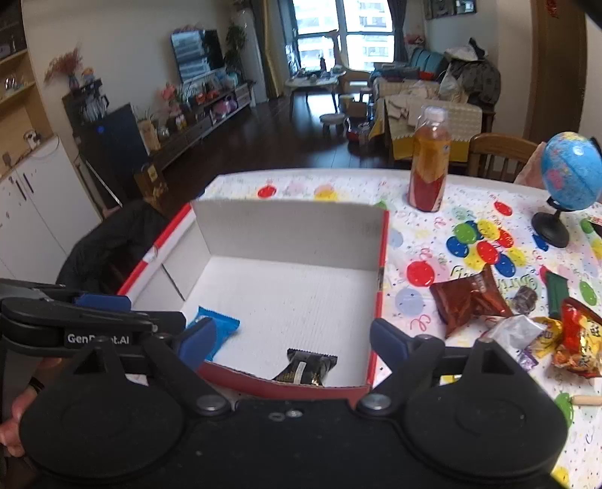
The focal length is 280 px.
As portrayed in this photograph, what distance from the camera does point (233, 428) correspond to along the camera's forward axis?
48 mm

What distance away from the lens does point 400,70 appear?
7.341ft

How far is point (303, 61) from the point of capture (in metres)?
4.056

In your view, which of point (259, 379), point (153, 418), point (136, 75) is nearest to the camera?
point (153, 418)

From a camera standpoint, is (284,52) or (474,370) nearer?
(474,370)

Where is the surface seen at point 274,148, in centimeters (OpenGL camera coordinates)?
(-21.0, 106.6, -265.1)

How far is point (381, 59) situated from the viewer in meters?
3.695

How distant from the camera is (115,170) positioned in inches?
71.63

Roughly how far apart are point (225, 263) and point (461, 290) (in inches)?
13.61

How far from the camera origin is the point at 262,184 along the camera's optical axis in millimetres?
612

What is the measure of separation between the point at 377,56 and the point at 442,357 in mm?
5109

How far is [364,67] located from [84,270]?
16.267ft

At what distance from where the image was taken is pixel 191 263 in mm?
407

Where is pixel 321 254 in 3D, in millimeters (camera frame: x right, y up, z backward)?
(37, 2, -392)

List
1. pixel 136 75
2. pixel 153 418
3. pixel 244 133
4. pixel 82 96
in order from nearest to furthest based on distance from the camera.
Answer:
pixel 153 418 → pixel 82 96 → pixel 136 75 → pixel 244 133

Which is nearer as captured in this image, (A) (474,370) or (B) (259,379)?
(A) (474,370)

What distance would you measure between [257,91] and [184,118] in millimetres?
1919

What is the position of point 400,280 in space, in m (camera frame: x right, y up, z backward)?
(0.146, -0.034, -0.370)

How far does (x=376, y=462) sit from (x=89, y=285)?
0.640 metres

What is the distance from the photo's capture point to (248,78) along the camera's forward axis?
3911 millimetres

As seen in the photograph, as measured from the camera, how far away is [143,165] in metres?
2.034

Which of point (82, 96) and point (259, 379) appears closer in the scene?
point (259, 379)

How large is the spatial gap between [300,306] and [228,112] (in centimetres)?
380.1
